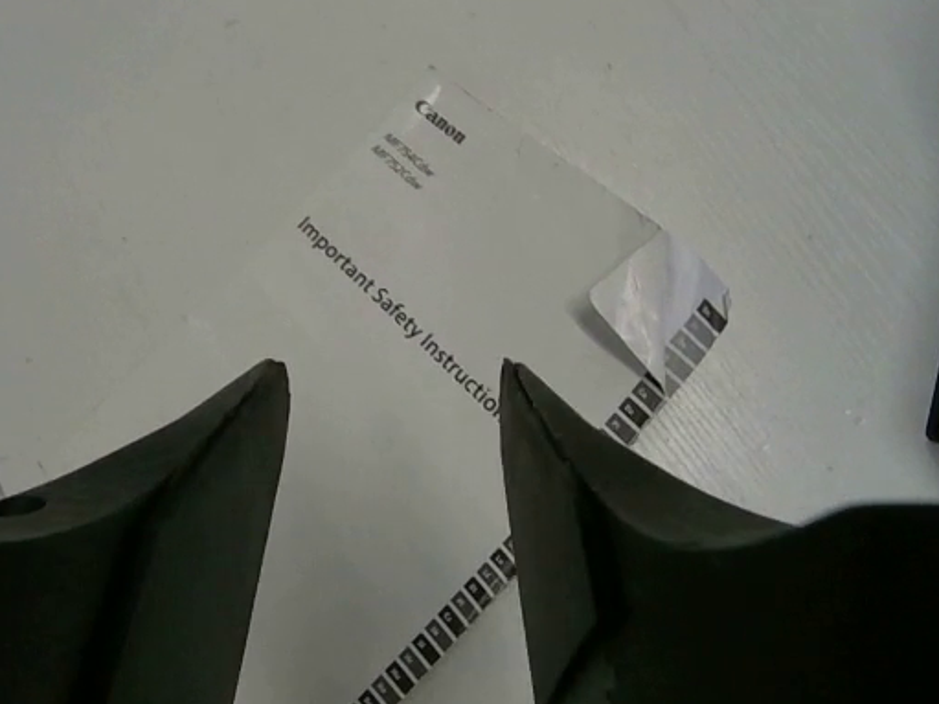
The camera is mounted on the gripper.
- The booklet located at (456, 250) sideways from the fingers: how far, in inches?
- right by 0.8 inches
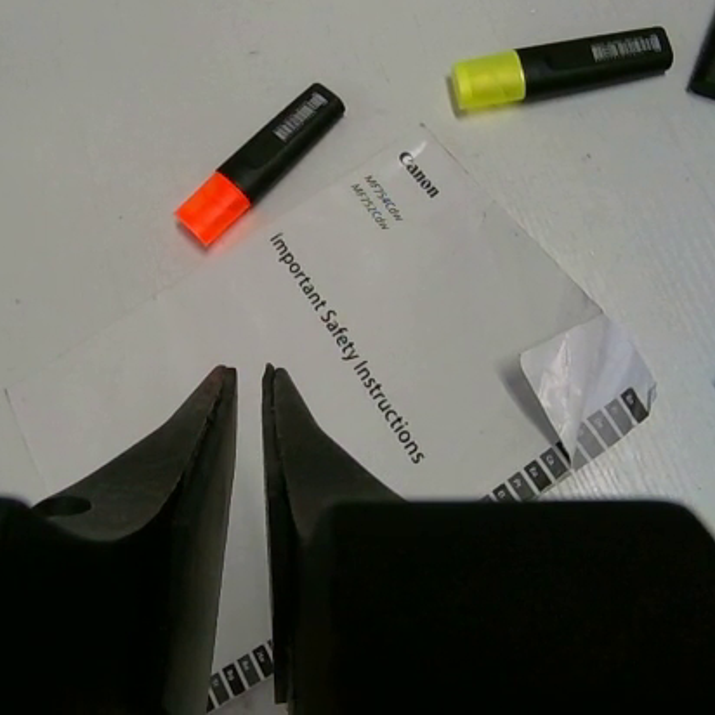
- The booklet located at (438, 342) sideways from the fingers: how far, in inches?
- right by 3.0 inches
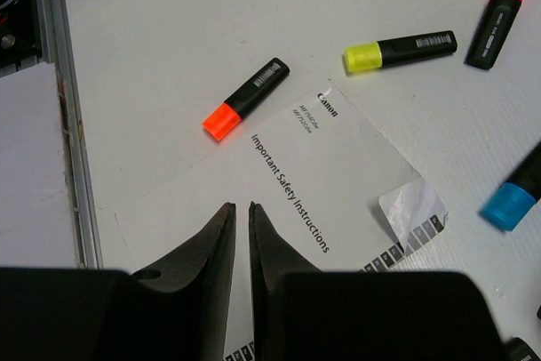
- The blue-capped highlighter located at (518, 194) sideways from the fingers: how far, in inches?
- right by 8.7 inches
